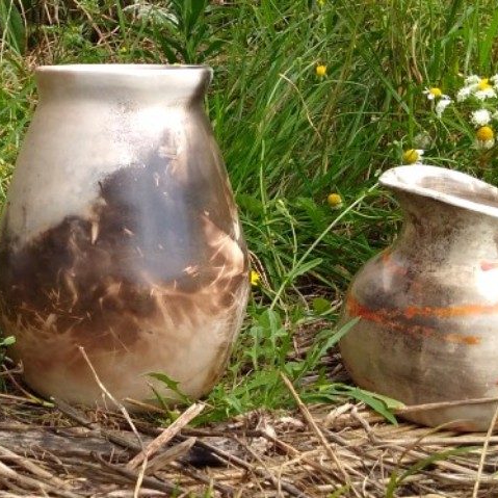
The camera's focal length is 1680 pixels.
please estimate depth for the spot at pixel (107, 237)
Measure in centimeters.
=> 115.9cm.
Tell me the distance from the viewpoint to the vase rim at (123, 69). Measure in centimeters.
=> 116.8cm.
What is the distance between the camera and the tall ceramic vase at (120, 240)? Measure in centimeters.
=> 115.9cm.
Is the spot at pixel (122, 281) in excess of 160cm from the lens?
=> No.
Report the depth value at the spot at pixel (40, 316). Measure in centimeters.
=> 118.3cm.
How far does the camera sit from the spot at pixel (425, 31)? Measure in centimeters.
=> 158.3cm.
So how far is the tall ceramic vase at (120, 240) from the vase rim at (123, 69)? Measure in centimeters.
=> 11.9cm.
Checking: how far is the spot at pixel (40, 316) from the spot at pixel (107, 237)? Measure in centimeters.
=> 7.7cm.
